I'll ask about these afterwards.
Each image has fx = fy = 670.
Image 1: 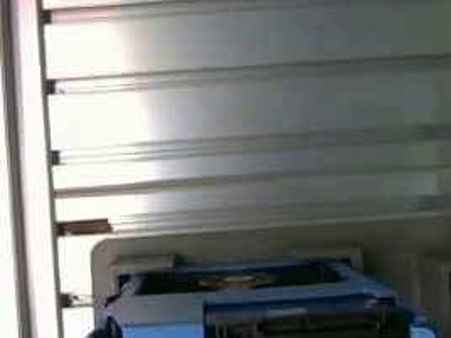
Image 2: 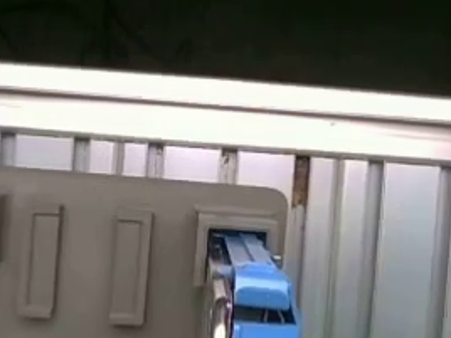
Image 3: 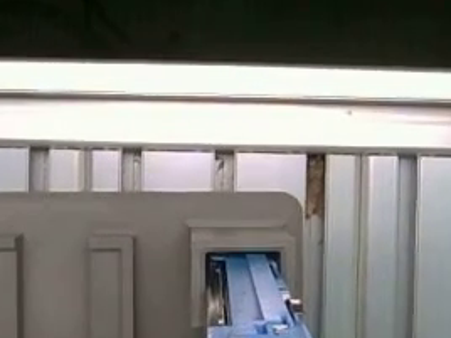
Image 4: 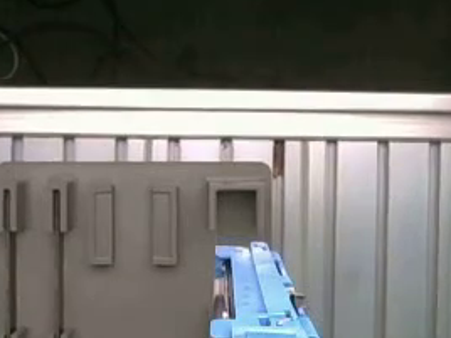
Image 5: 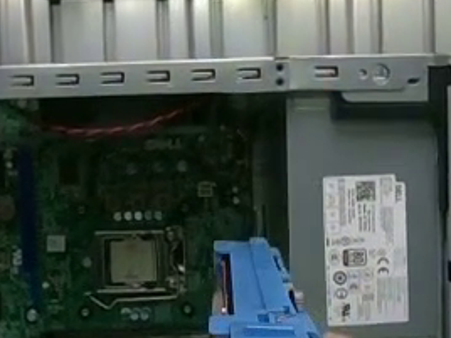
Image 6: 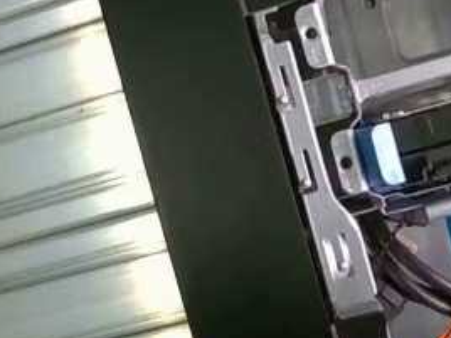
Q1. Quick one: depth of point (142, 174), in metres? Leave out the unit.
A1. 0.351

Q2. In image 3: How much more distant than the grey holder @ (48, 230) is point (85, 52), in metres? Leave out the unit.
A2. 0.834

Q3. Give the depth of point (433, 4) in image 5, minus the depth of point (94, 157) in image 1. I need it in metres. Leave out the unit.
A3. 0.123

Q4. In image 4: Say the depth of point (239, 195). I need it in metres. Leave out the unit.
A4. 0.498

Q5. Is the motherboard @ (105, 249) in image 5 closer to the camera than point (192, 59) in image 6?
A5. Nope.

